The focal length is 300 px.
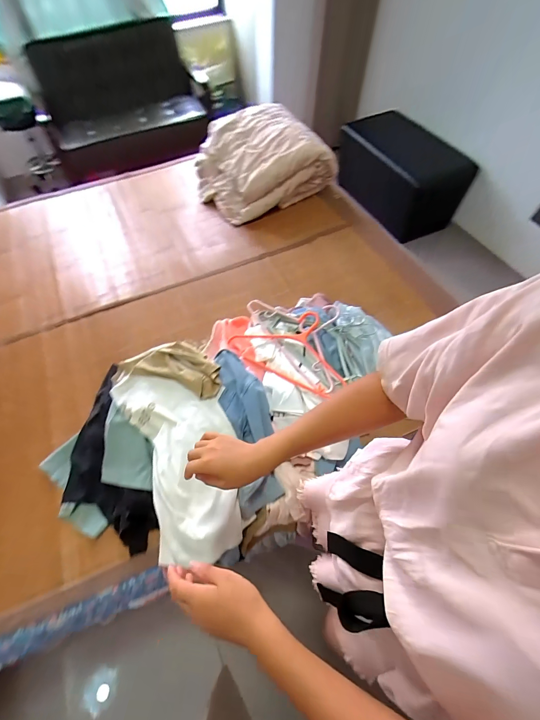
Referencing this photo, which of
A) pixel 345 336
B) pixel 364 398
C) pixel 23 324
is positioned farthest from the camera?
pixel 23 324

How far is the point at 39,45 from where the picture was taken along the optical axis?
157.8 cm

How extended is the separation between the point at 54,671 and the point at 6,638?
29.32 inches

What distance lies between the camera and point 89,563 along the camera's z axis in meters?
0.65

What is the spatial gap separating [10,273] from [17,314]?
0.17 metres

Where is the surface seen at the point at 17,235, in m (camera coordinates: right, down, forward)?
(-1.059, -0.509, 1.249)

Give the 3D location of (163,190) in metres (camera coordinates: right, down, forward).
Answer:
(-0.491, -0.750, 1.422)

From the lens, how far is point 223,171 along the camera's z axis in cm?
135.8

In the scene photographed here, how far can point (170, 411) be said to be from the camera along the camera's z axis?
758 mm

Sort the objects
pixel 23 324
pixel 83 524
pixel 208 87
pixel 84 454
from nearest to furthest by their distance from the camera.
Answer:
1. pixel 83 524
2. pixel 84 454
3. pixel 23 324
4. pixel 208 87

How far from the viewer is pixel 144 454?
76.2 cm

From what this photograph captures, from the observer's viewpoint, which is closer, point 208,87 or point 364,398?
point 364,398

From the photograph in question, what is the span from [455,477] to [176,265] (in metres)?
1.21

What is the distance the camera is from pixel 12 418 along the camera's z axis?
82.6 centimetres

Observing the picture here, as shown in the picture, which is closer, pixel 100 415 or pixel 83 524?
pixel 83 524

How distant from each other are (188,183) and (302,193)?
20.09 inches

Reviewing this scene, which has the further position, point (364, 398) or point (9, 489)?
point (9, 489)

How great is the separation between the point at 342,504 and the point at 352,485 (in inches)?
1.44

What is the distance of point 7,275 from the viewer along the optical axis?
112.5cm

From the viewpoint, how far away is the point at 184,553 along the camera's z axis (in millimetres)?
621

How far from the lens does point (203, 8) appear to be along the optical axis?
206.5 cm

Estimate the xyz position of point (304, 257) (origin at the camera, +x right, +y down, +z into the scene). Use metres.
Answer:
(0.124, -0.382, 1.223)

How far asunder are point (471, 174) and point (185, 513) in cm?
234.4
